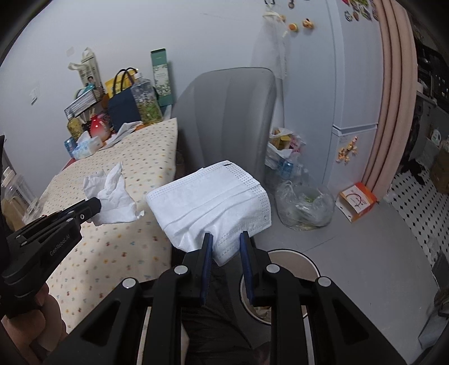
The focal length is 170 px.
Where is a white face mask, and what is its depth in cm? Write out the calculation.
Pixel: (213, 202)
Opposite edges: (168, 238), (263, 188)
Span in pixels = √((263 − 168)² + (238 − 188)²) = 107 px
Physical span ≈ 9.3 cm
Depth = focal length × physical span ÷ span in pixels = 170 × 9.3 ÷ 107 = 14.8 cm
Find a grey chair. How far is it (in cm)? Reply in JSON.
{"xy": [227, 112], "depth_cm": 51.6}
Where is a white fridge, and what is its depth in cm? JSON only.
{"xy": [353, 84], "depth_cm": 50.7}
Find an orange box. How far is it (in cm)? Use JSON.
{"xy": [356, 201], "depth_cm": 90.8}
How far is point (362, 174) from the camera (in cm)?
97.3
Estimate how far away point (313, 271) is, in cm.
43.1
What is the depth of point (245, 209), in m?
0.140
